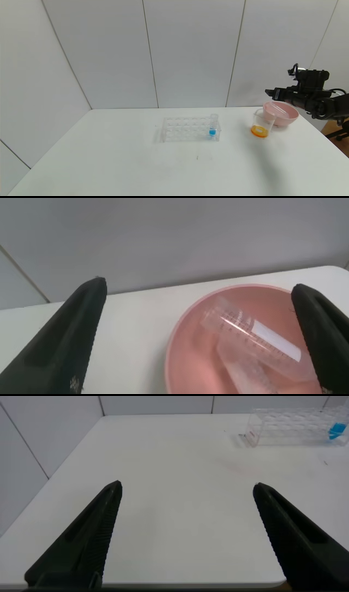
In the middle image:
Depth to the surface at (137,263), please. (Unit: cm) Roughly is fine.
roughly 29 cm
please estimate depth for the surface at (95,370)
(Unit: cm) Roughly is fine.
roughly 28 cm
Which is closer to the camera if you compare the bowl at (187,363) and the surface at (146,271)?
the bowl at (187,363)
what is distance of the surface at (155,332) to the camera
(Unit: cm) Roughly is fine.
roughly 30 cm
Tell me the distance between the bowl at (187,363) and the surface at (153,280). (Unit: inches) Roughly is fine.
roughly 5 in
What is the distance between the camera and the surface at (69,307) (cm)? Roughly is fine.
roughly 10 cm
